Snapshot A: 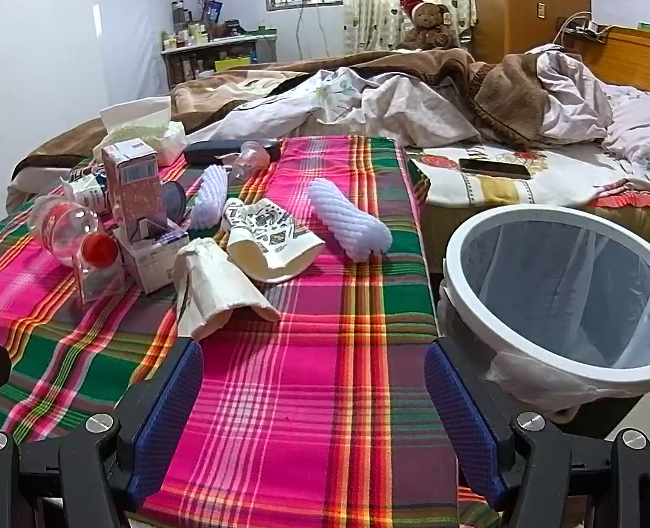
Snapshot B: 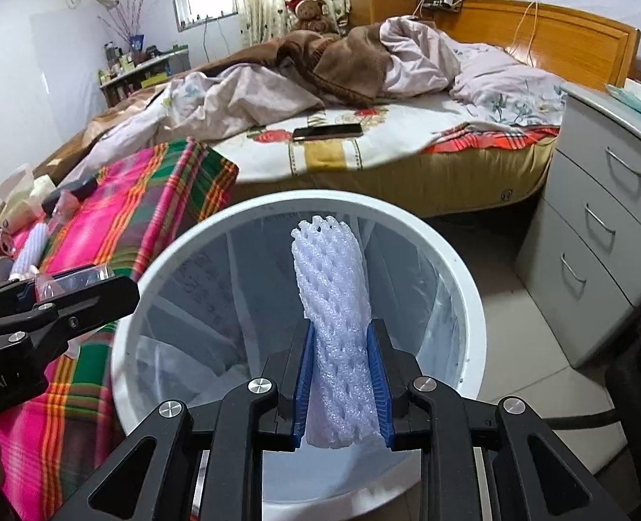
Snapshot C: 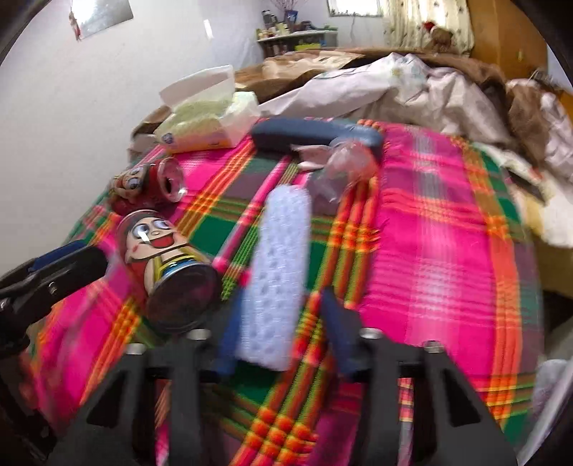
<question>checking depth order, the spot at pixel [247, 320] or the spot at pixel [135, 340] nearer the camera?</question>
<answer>Going with the spot at pixel [247, 320].</answer>
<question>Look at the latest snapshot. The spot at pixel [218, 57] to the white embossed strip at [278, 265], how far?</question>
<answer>roughly 1985 millimeters</answer>
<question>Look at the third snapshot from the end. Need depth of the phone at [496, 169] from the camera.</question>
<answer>Depth: 765 millimeters.</answer>
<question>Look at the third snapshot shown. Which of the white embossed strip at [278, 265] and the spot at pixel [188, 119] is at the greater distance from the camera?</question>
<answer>The spot at pixel [188, 119] is more distant.</answer>
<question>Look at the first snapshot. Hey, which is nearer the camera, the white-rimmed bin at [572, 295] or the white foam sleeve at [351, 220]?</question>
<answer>The white foam sleeve is closest.</answer>
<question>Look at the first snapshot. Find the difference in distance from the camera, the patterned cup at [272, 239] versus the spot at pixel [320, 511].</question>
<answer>175 millimeters farther.</answer>
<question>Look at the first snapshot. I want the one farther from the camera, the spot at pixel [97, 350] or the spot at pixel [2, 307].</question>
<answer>The farther one is the spot at pixel [2, 307].</answer>
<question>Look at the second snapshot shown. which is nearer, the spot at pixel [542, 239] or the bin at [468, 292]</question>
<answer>The bin at [468, 292], it seems.</answer>
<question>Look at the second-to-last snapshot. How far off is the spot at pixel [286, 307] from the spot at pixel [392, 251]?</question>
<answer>roughly 129 millimeters</answer>
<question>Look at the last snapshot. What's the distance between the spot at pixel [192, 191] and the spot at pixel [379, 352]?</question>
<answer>Around 222 millimeters, point to point.</answer>
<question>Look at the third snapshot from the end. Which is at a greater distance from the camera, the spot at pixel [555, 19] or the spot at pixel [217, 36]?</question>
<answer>Farther: the spot at pixel [217, 36]</answer>
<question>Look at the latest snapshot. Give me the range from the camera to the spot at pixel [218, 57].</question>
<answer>Approximately 1310 millimeters.</answer>
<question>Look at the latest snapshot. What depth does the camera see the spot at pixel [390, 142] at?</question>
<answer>Close to 205 millimeters.</answer>
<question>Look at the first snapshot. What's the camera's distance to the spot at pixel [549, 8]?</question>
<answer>That's 1492 millimeters.</answer>
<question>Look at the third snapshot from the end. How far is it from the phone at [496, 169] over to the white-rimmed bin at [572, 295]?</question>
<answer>Roughly 463 millimeters in a straight line.</answer>
